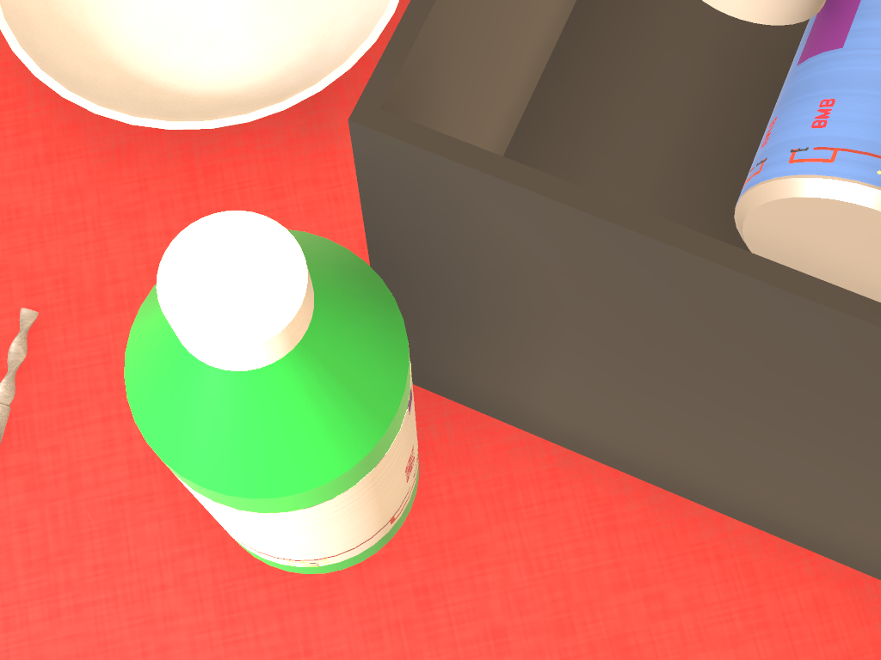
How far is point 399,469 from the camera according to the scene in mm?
332

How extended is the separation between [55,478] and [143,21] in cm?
17.0

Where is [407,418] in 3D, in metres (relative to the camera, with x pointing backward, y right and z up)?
(-0.311, -0.008, -0.022)

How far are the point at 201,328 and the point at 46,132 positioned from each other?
0.233 m

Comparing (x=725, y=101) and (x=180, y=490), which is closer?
(x=180, y=490)

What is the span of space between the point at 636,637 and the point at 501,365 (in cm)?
10.0

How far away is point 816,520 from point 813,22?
0.160m

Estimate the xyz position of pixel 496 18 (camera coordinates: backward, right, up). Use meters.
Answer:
(-0.329, 0.015, 0.083)

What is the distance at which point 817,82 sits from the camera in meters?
0.375

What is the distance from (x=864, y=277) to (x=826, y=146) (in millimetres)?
51

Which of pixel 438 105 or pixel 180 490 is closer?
pixel 438 105

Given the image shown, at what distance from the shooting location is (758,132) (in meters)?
0.437

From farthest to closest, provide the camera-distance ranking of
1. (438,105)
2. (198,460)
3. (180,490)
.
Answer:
(180,490), (438,105), (198,460)

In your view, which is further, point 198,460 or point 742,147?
point 742,147

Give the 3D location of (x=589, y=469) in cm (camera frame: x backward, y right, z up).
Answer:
(-40.0, 4.8, -4.5)

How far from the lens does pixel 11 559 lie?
0.391 m

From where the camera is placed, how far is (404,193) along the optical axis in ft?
0.893

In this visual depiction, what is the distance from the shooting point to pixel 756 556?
39.0 cm

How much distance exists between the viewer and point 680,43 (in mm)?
450

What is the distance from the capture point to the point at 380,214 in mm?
289

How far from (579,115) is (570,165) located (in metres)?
0.020

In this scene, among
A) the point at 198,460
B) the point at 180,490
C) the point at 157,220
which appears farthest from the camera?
the point at 157,220

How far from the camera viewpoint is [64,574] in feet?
1.277
